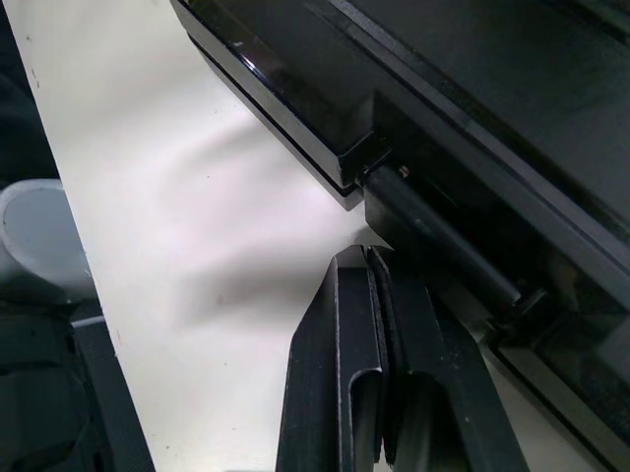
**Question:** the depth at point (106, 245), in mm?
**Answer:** ~130 millimeters

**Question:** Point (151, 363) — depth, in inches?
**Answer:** ~4.4 inches

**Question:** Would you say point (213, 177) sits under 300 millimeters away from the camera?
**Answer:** yes

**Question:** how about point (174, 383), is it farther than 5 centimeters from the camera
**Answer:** yes

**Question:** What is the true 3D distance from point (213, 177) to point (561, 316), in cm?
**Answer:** ~10.2 centimeters

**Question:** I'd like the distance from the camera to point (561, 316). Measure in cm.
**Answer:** ~6.3 centimeters

